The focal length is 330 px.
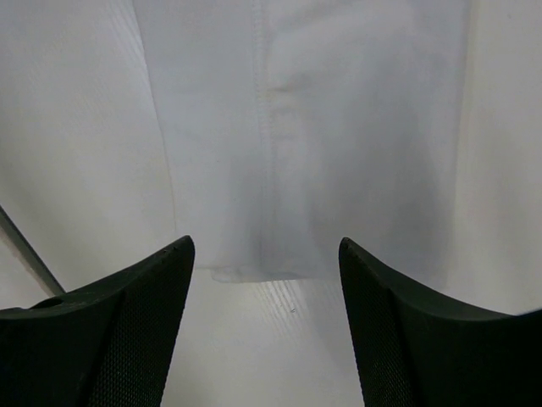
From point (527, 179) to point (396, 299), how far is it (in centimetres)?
17.8

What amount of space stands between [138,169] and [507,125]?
9.48 inches

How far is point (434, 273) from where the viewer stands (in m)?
0.237

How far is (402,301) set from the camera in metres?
0.077

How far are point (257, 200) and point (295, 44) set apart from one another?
10.4 cm

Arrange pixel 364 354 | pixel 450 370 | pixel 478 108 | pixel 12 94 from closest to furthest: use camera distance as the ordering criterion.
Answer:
1. pixel 450 370
2. pixel 364 354
3. pixel 478 108
4. pixel 12 94

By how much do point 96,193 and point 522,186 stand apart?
11.64 inches

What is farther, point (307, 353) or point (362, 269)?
point (307, 353)

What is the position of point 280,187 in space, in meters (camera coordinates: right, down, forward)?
(0.001, -0.009, 0.229)

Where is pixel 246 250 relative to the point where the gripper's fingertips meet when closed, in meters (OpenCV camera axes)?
(-0.018, 0.019, 0.105)

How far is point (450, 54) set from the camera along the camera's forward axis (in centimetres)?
17.8

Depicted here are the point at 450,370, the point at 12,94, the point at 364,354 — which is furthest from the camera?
the point at 12,94

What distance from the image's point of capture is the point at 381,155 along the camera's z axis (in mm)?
203

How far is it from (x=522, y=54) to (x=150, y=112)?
0.222 metres

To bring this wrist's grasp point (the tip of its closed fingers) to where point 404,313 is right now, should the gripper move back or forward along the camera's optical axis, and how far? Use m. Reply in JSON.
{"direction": "back", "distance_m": 0.078}

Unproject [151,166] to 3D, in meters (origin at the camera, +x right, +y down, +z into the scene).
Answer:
(-0.092, -0.025, 0.239)

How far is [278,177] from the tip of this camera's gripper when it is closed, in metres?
0.085

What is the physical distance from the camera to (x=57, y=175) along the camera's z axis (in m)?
0.255

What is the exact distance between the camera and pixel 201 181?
9.33 inches

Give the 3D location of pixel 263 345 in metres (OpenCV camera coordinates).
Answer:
(-0.013, 0.126, 0.290)

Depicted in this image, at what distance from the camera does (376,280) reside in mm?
94

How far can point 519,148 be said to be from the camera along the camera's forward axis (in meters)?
0.195

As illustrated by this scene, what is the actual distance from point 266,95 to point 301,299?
0.158 metres

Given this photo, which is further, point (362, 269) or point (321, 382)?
point (321, 382)

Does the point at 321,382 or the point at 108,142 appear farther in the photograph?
the point at 321,382

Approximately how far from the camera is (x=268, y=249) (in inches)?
9.86

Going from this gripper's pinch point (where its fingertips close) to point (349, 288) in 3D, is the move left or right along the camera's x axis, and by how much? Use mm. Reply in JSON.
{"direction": "right", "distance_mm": 32}
